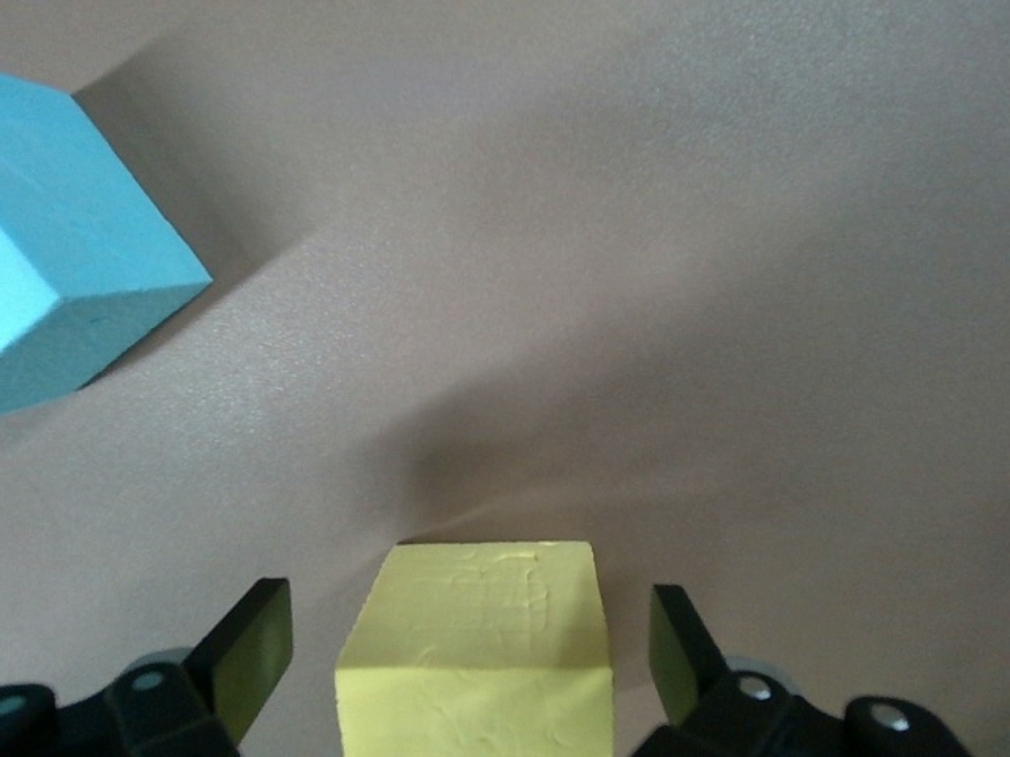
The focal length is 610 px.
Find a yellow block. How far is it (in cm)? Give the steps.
Pixel: (475, 655)
Endpoints: (343, 649), (606, 649)
Size in pixels = 606 - 343 = 263 px
True size ~ 6.2 cm
Distance = focal length * true size / size in pixels = 610 * 6.2 / 263 = 14.4 cm
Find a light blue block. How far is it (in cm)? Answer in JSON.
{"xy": [97, 268], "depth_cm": 13.3}
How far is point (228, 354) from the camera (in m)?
0.180
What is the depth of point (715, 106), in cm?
16.0
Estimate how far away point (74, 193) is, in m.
0.140
